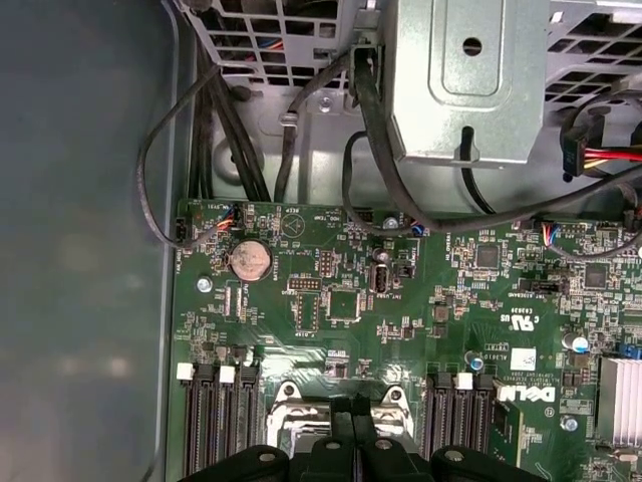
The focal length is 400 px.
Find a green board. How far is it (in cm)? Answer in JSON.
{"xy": [315, 320], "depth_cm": 20.6}
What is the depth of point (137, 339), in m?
0.175
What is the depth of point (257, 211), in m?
0.205
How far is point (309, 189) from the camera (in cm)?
22.0
